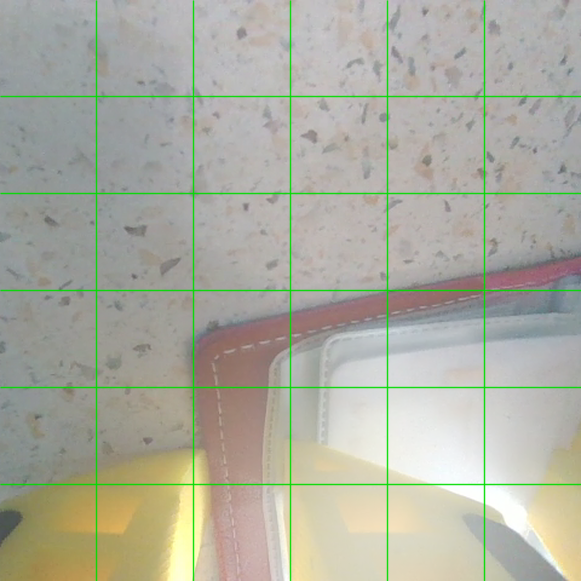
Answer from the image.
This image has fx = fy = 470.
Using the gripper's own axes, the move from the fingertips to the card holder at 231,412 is 0.002 metres left, 0.016 metres up and 0.003 metres back.
